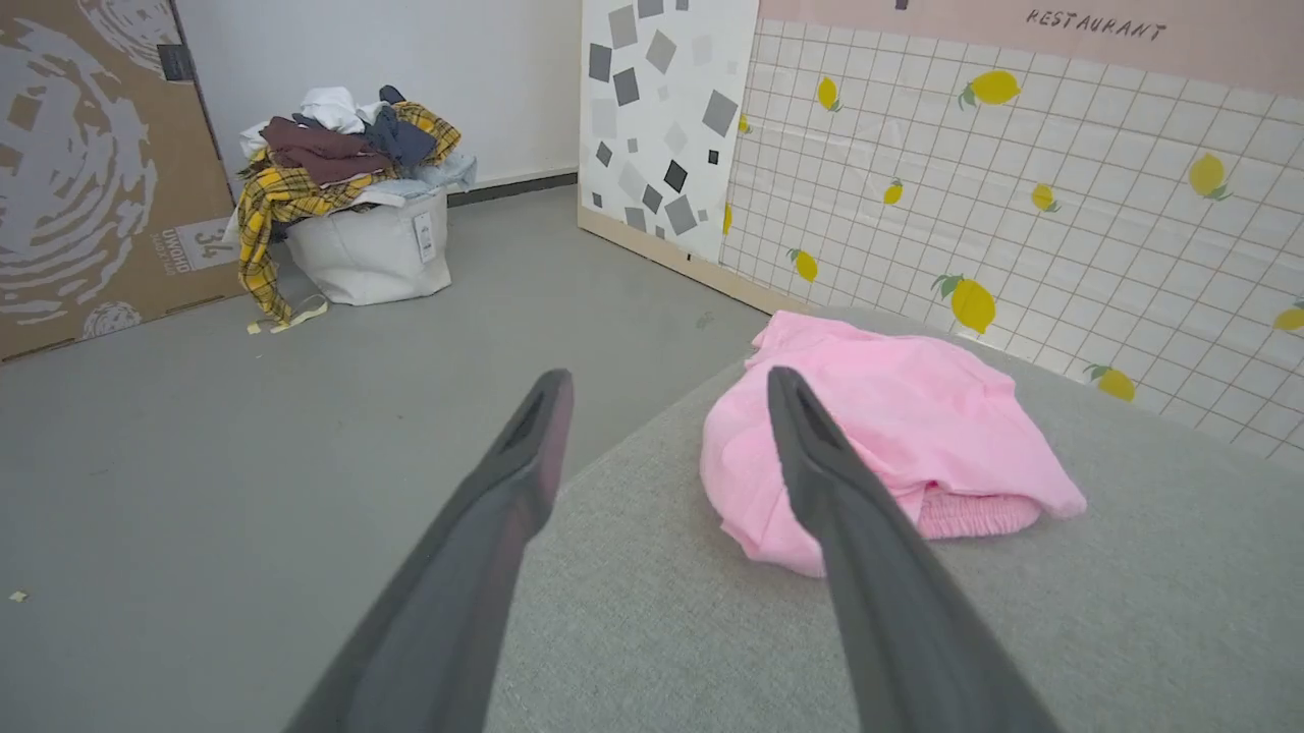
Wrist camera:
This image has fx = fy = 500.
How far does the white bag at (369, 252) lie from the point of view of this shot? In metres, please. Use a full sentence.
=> The white bag at (369, 252) is at a depth of 1.106 metres.
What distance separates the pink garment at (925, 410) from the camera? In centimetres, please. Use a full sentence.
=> The depth of the pink garment at (925, 410) is 31.1 centimetres.
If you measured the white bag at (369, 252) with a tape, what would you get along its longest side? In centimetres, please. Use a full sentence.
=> Tip to tip, the white bag at (369, 252) measures about 32.5 centimetres.
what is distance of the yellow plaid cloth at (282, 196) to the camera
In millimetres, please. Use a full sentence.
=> The estimated depth of the yellow plaid cloth at (282, 196) from the camera is 944 millimetres.
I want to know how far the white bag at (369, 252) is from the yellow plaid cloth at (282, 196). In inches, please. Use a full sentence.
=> The white bag at (369, 252) and the yellow plaid cloth at (282, 196) are 7.8 inches apart.
